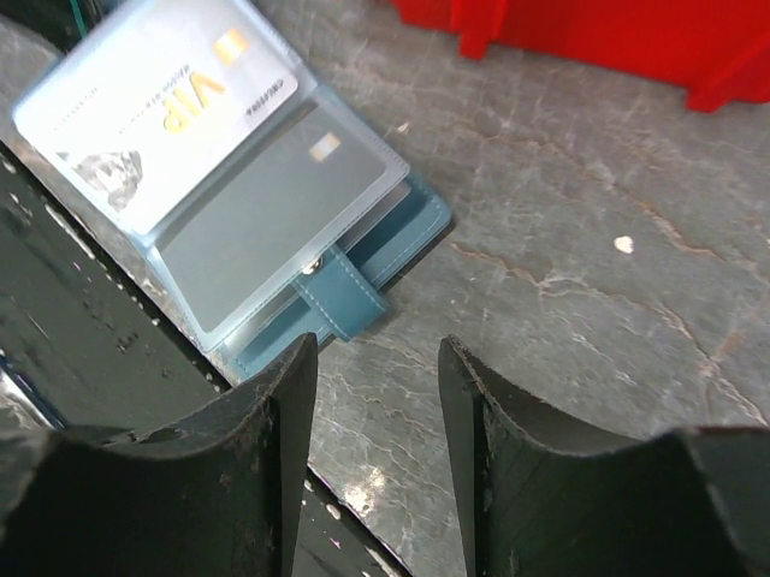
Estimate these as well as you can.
Q1. Which direction, left or right, aligns the end effector with the red bin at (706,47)?
A1. right

Q2. Advance the TCP 10 cm along its approach direction: would it remain short of the red bin? Answer yes or no.
A2. no

